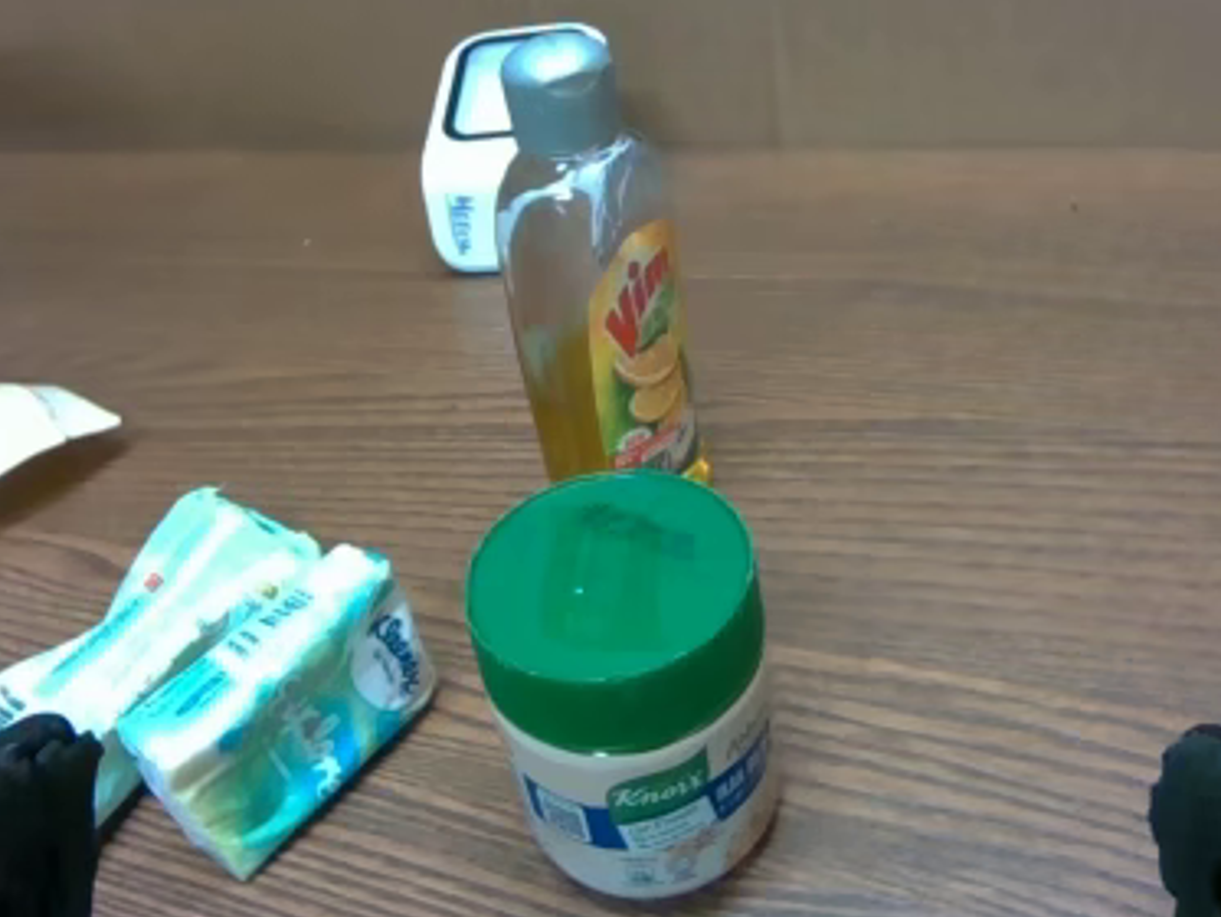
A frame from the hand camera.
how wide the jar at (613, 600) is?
5.8 centimetres
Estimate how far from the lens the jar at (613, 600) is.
22.6 centimetres
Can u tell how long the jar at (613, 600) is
9.9 centimetres
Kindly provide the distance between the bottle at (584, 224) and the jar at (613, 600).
11.6 centimetres
